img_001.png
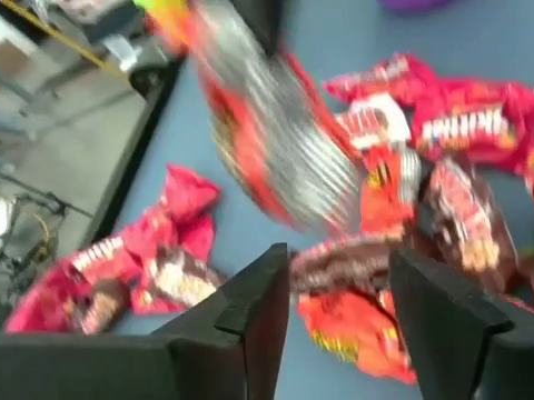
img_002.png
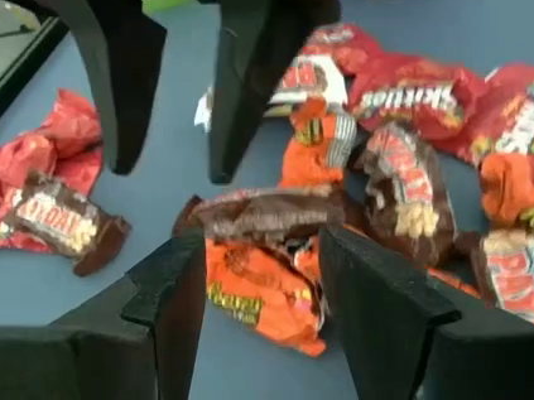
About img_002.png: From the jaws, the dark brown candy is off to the left as seen in the photo.
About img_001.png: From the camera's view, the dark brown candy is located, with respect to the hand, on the right.
